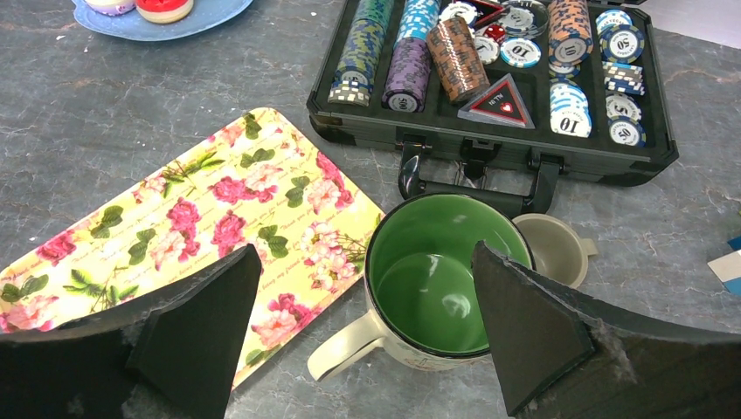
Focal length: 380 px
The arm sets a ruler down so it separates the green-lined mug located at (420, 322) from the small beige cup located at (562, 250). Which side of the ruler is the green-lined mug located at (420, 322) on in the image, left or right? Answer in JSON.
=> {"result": "left"}
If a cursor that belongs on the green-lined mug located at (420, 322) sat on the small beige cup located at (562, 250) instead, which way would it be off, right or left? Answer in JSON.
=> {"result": "right"}
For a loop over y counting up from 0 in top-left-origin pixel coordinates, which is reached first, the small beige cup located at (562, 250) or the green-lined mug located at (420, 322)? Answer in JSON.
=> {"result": "the small beige cup"}
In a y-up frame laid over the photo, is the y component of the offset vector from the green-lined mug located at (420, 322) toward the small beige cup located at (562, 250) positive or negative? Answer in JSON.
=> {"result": "positive"}
